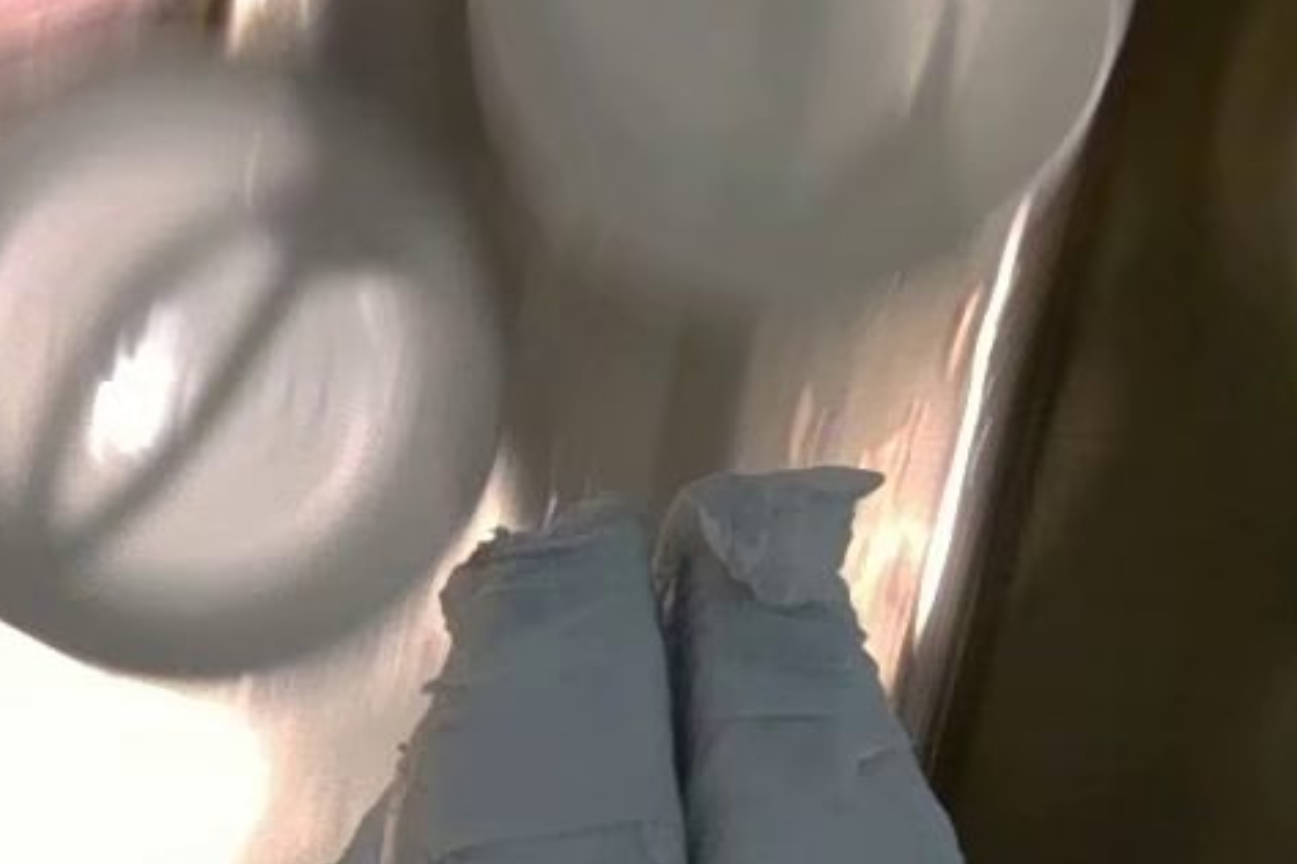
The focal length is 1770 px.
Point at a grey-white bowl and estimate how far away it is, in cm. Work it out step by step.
Position in the image: (185, 363)
Edge pixels: (12, 130), (367, 618)
Span in the image = sqrt((367 - 12)^2 + (618 - 130)^2) = 603 px
Real span: about 12.3 cm
Depth = focal length * real span / span in the image = 1770 * 12.3 / 603 = 36.1 cm
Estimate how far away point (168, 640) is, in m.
0.37
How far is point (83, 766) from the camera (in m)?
0.39
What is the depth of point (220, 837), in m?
0.40
